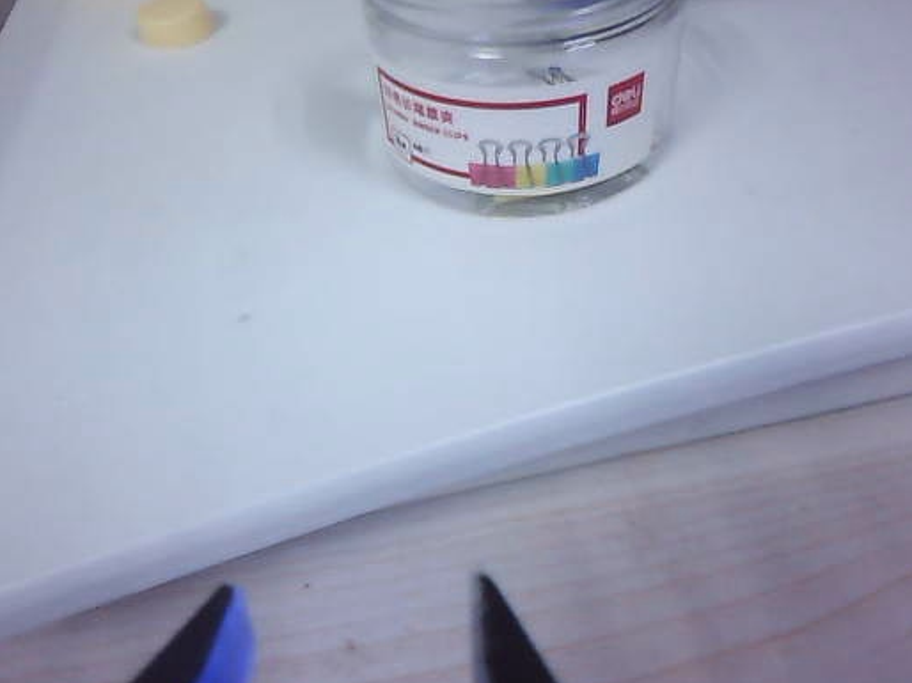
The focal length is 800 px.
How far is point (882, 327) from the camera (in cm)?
21.0
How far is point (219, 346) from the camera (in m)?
0.226
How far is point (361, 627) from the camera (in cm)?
22.3
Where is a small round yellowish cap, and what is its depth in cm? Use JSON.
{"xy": [176, 18], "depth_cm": 36.8}
